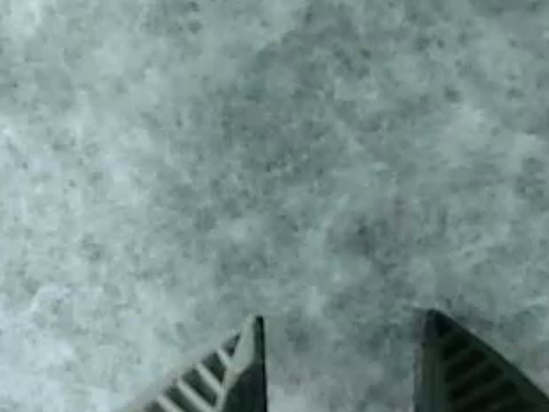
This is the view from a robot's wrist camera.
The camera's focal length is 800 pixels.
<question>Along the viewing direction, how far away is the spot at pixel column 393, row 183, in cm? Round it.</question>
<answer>About 11 cm.</answer>
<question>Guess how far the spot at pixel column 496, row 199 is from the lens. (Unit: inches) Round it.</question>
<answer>The depth is 4 in.</answer>
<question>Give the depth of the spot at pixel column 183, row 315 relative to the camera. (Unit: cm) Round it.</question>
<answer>12 cm, roughly.</answer>
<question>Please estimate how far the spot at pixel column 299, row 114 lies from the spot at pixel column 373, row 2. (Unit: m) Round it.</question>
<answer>roughly 0.02 m</answer>
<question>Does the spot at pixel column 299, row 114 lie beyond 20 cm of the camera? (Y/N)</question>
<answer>N</answer>
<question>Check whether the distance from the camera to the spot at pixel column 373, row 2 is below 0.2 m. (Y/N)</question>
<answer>Y</answer>
